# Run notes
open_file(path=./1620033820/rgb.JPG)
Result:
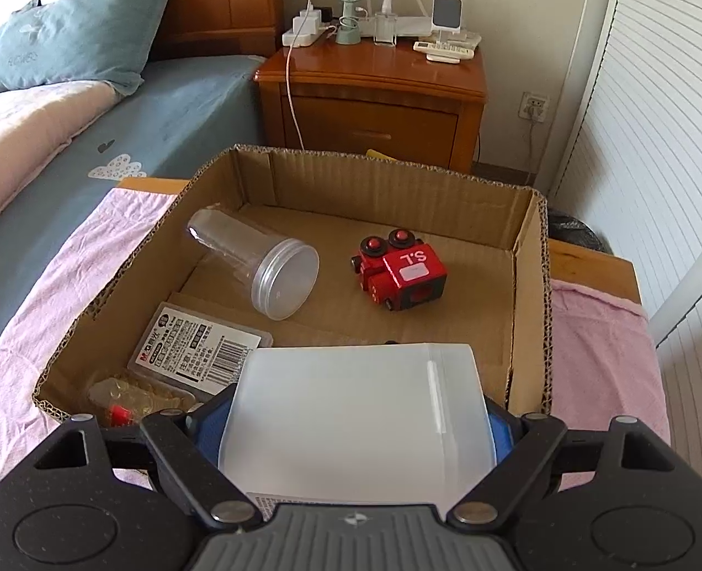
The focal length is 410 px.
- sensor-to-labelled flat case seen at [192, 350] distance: 24.5 cm.
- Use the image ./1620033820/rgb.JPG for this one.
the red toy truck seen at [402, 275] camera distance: 26.5 cm.
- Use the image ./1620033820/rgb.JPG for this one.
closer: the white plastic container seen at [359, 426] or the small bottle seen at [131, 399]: The white plastic container.
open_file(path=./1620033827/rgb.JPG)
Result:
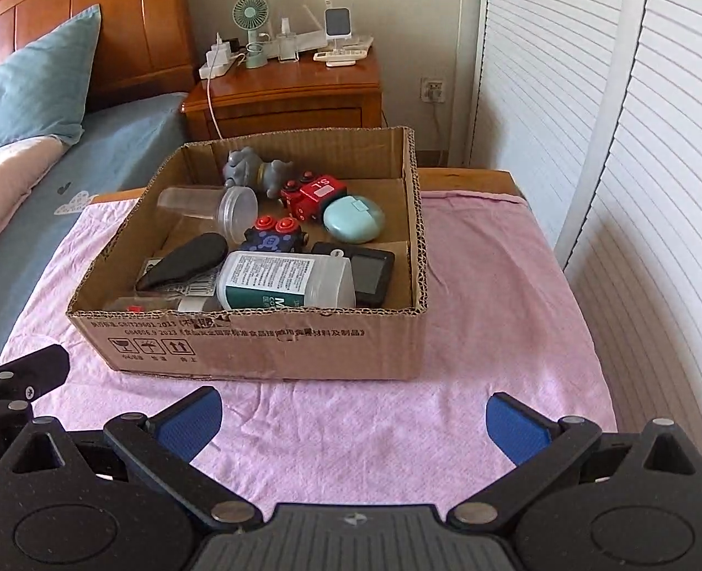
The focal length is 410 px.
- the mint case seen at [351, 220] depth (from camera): 35.1 cm.
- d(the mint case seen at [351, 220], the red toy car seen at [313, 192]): 5.5 cm.
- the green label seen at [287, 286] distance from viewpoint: 25.1 cm.
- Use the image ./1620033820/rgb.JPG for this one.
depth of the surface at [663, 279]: 54.8 cm.
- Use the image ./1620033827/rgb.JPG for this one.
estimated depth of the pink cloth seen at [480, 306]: 32.8 cm.
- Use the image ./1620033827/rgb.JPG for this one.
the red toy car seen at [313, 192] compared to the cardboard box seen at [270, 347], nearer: The cardboard box.
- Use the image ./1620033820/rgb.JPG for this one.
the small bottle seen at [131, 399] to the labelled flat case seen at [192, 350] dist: 5.9 cm.
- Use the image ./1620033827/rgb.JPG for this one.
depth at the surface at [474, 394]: 27.5 cm.
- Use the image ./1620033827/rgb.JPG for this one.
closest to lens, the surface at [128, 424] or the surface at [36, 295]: The surface at [128, 424].
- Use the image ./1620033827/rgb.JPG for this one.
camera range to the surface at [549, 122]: 73.8 cm.
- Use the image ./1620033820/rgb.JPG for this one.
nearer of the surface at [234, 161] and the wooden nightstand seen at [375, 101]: The surface at [234, 161].
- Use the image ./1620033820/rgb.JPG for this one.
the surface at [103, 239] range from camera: 35.6 cm.
